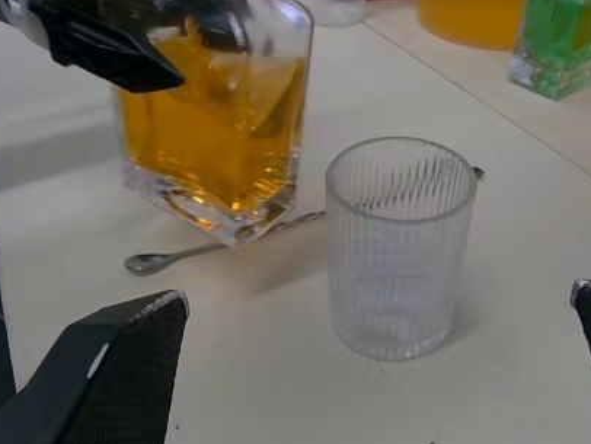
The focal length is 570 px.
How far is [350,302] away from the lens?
0.915 feet

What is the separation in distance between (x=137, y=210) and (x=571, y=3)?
37.4 centimetres

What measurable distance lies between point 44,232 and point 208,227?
5.02 inches

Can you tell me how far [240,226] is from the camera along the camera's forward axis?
0.318 meters

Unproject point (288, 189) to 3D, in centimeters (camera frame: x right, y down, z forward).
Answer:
(-0.3, -1.8, 32.5)

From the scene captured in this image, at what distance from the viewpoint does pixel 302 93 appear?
0.972ft

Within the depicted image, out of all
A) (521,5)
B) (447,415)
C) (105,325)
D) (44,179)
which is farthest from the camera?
(521,5)

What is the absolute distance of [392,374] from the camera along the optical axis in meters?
0.285

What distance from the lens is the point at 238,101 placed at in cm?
27.6

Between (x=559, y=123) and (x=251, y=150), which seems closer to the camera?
(x=251, y=150)

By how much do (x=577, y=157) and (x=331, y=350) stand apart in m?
0.259

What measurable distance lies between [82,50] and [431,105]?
12.03 inches

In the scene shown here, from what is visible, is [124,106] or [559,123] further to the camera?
[559,123]

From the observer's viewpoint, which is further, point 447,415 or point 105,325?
point 447,415

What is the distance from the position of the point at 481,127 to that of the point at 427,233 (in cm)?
26.0

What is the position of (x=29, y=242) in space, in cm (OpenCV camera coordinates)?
(-17.0, 1.3, 37.2)

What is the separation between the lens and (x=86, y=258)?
361 mm

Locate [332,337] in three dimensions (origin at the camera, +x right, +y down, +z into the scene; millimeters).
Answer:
(20, 62, 306)

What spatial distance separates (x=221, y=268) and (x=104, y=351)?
0.924 ft

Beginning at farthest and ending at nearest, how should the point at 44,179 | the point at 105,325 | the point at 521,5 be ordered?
the point at 521,5 → the point at 44,179 → the point at 105,325

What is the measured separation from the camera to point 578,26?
464 mm

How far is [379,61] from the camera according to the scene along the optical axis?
0.564 m

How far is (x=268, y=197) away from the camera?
1.042 ft
